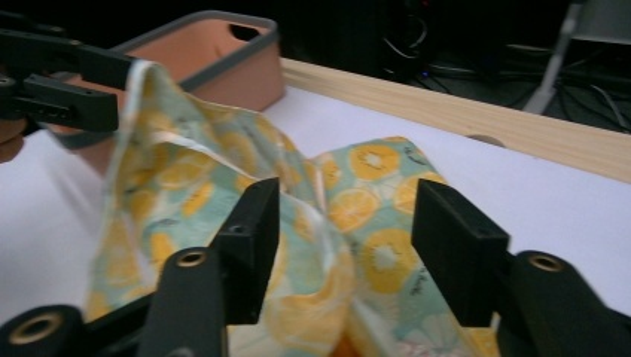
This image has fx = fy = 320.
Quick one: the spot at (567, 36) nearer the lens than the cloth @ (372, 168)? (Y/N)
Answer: N
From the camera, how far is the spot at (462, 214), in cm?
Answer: 7.8 centimetres
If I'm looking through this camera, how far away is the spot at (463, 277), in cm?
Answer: 7.5 centimetres
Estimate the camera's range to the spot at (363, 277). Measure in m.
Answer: 0.231 metres
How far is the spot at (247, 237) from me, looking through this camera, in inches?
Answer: 2.7 inches
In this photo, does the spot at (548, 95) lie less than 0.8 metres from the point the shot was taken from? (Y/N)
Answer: N
